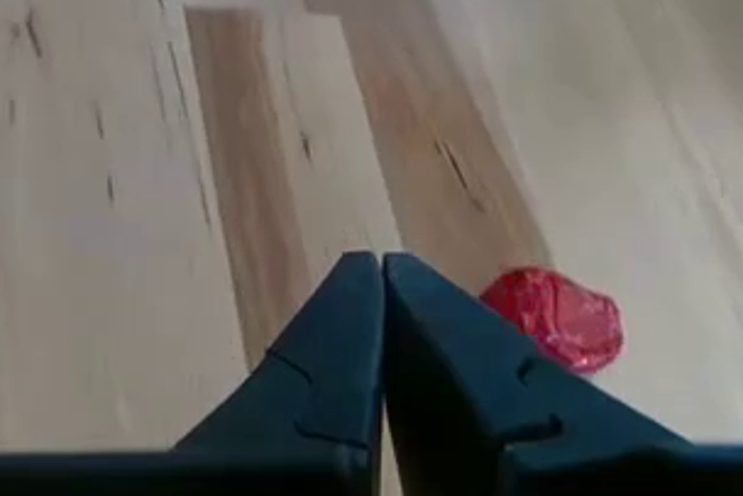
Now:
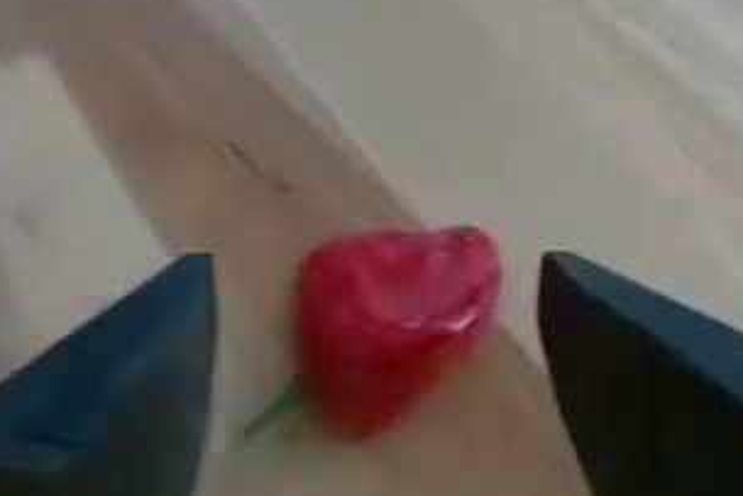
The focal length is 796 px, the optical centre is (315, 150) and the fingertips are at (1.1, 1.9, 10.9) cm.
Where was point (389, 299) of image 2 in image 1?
[560, 322]
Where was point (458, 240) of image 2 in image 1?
[602, 304]
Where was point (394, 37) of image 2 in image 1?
[574, 130]
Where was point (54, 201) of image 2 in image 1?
[327, 137]
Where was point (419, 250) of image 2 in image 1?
[578, 298]
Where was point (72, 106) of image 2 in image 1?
[350, 67]
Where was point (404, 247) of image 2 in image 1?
[574, 293]
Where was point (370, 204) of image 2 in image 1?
[530, 241]
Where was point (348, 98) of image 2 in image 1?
[533, 159]
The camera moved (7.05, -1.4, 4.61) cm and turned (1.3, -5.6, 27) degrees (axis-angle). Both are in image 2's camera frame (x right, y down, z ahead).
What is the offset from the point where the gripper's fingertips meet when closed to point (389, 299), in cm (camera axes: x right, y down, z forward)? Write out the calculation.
Match in image 1: (560, 322)
Lens distortion: small
Without the rotation = (560, 322) rotated by (-1.3, 5.6, -27) degrees = (705, 193)
Parallax in x = 705 - 389 = 316 px
Pixels from centre = 705 - 315 = 390 px
Depth = (focal length * move right - pixels from centre * move ahead) / parallax = (796 * 7.05 - 390 * 4.61) / 316 = (5611.8 - 1797.9) / 316 = 3813.9 / 316 = 12.1 cm
Right of the camera = (x - centre x) * depth / focal length = (389 - 315) * 12.1 / 796 = 1.1 cm
Down from the camera = (y - centre y) * depth / focal length = (299 - 150) * 12.1 / 796 = 2.3 cm
From the fingertips = (right, down, depth) - fingertips = (1.1, 2.3, 12.1) - (1.1, 1.9, 10.9) = (0.0, 0.4, 1.2) cm
Is that point where the fingertips would close? maybe
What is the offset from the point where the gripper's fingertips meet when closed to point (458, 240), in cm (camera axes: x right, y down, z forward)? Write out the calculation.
Match in image 1: (602, 304)
Lens distortion: small
Without the rotation = (602, 304) rotated by (-1.3, 5.6, -27) degrees = (737, 156)
Parallax in x = 737 - 458 = 279 px
Pixels from centre = 737 - 315 = 422 px
Depth = (focal length * move right - pixels from centre * move ahead) / parallax = (796 * 7.05 - 422 * 4.61) / 279 = (5611.8 - 1945.42) / 279 = 3666.38 / 279 = 13.1 cm
Right of the camera = (x - centre x) * depth / focal length = (458 - 315) * 13.1 / 796 = 2.4 cm
Down from the camera = (y - centre y) * depth / focal length = (240 - 150) * 13.1 / 796 = 1.5 cm
From the fingertips = (right, down, depth) - fingertips = (2.4, 1.5, 13.1) - (1.1, 1.9, 10.9) = (1.3, -0.4, 2.2) cm
Is that point where the fingertips would close? no
